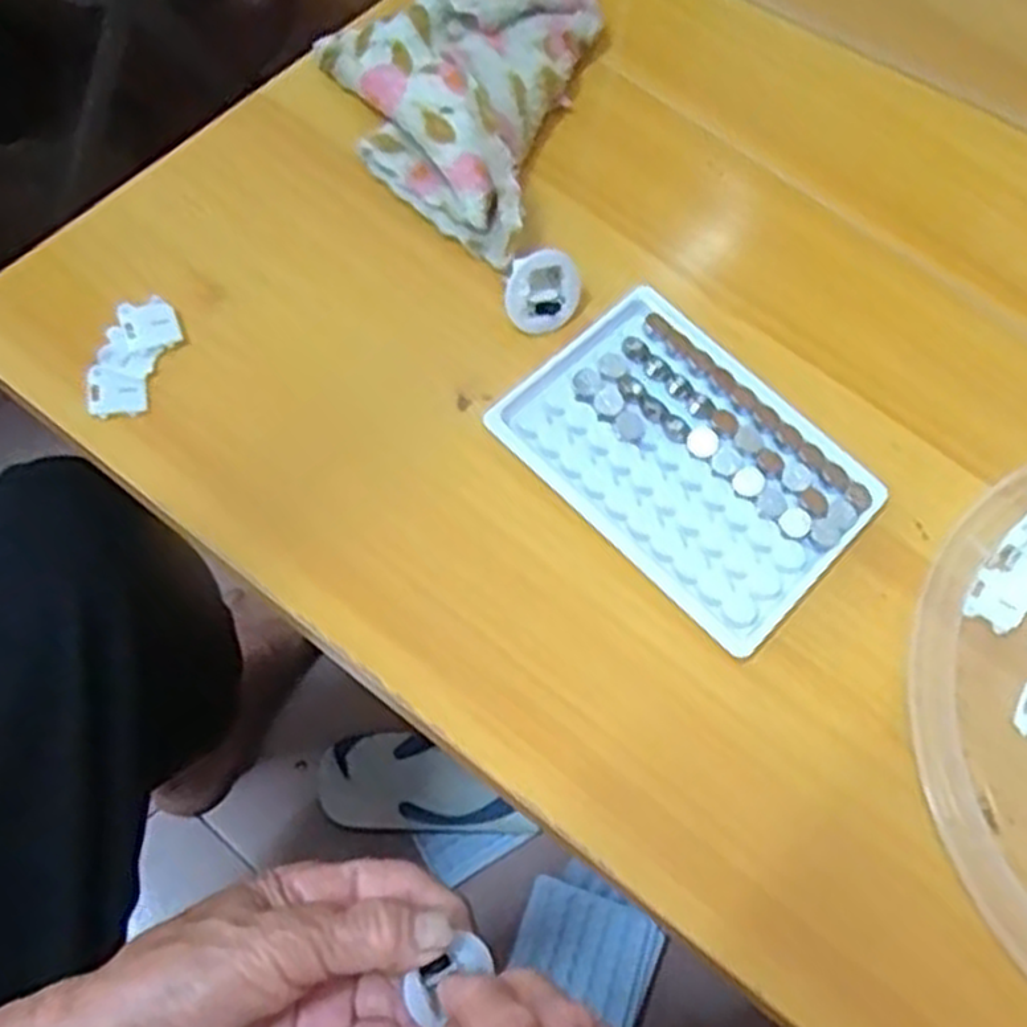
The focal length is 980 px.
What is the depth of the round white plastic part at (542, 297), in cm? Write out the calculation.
Endpoints: (542, 248), (542, 334)
Actual size ~ 3.4 cm
Apparent size = 334 - 248 = 86 px
Distance = focal length * actual size / apparent size = 980 * 3.4 / 86 = 38.7 cm
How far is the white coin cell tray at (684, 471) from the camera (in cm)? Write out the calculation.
Endpoints: (567, 345), (820, 578)
Actual size ~ 13.1 cm
Apparent size = sqrt((820 - 567)**2 + (578 - 345)**2) = 344 px
Distance = focal length * actual size / apparent size = 980 * 13.1 / 344 = 37.3 cm
